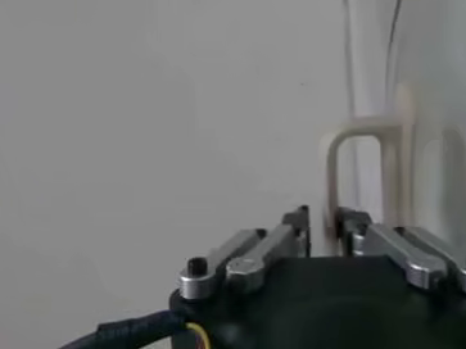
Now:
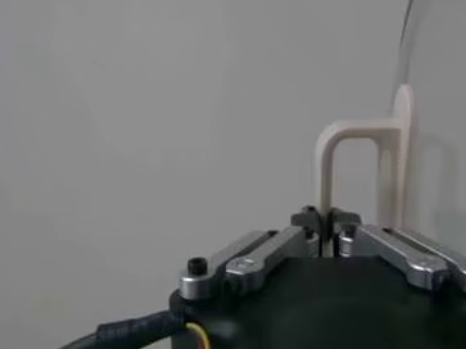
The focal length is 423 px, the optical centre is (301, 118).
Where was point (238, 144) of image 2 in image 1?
[52, 126]
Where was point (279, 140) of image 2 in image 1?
[89, 113]
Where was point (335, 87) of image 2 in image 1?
[127, 51]
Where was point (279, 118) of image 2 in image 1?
[83, 92]
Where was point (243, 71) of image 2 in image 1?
[37, 53]
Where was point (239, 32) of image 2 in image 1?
[23, 17]
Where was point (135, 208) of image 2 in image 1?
out of view
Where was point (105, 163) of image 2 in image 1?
out of view
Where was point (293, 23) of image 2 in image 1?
out of view
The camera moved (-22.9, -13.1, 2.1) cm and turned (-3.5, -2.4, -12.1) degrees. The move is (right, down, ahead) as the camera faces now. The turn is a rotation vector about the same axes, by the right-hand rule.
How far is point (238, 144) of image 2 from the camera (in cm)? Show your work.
Match in image 1: (52, 126)
Lens distortion: small
Corrected for the turn = (52, 126) rotated by (3.5, 2.4, 12.1) degrees = (81, 51)
Shift in x = 81 - 238 = -157 px
Pixels from centre = 81 - 301 = -220 px
Depth = (focal length · move right - pixels from centre · move ahead) / shift = (423 · (-22.9) - (-220) · 2.1) / (-157) = (-9686.7 - (-462)) / (-157) = -9224.7 / (-157) = 58.8 cm
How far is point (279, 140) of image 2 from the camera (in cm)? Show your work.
Match in image 1: (89, 113)
Lens distortion: small
Corrected for the turn = (89, 113) rotated by (3.5, 2.4, 12.1) degrees = (118, 46)
Shift in x = 118 - 279 = -161 px
Pixels from centre = 118 - 301 = -183 px
Depth = (focal length · move right - pixels from centre · move ahead) / shift = (423 · (-22.9) - (-183) · 2.1) / (-161) = (-9686.7 - (-384.3)) / (-161) = -9302.4 / (-161) = 57.8 cm
